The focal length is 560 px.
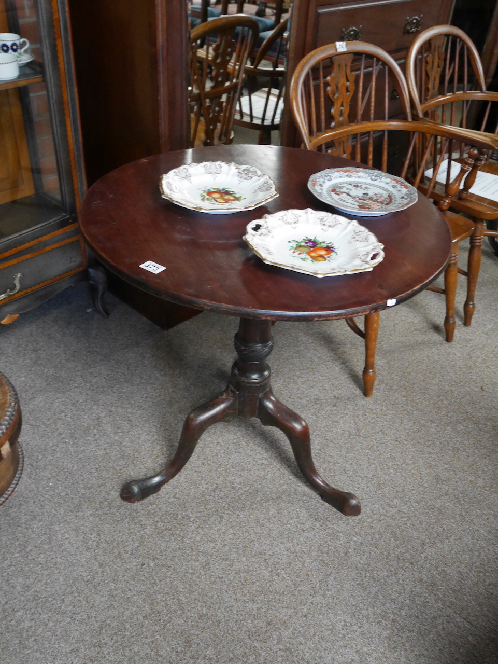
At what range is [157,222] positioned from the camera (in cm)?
121

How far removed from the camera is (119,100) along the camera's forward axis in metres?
1.90

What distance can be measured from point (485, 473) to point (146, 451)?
101cm

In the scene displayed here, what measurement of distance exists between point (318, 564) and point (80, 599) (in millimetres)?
577

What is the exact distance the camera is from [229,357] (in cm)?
202

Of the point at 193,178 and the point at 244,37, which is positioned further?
the point at 244,37

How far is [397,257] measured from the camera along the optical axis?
44.9 inches

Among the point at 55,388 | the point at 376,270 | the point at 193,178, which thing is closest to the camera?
the point at 376,270

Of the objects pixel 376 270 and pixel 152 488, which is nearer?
pixel 376 270

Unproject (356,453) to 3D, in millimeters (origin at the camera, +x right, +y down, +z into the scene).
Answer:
(328, 370, 1705)

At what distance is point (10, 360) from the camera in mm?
1939

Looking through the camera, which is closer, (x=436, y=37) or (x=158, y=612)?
(x=158, y=612)

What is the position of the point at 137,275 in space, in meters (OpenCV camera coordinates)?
(-0.21, -0.11, 1.05)

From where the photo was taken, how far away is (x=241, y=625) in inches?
49.9

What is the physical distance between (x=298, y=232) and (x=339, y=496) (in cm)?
75

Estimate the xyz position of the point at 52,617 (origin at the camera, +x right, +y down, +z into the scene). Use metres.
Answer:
(-0.44, 0.64, 1.26)

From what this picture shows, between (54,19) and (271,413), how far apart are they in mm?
1253

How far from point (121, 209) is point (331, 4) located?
51.1 inches

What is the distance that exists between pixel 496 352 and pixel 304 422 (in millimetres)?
1056

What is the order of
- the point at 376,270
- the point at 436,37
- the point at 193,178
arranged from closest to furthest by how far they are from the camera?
the point at 376,270
the point at 193,178
the point at 436,37

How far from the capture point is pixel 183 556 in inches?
55.0

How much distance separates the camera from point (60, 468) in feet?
5.24

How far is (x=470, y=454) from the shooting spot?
68.1 inches
